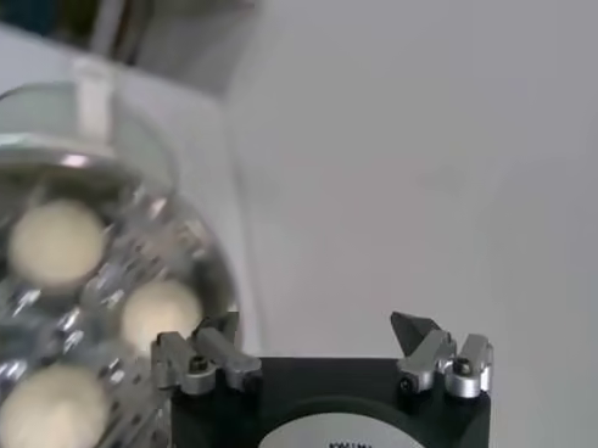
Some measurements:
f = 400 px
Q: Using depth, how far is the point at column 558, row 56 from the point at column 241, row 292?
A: 481 mm
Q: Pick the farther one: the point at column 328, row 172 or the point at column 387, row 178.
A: The point at column 328, row 172
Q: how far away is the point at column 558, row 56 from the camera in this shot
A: 351 mm
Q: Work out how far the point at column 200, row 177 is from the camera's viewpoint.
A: 648 mm
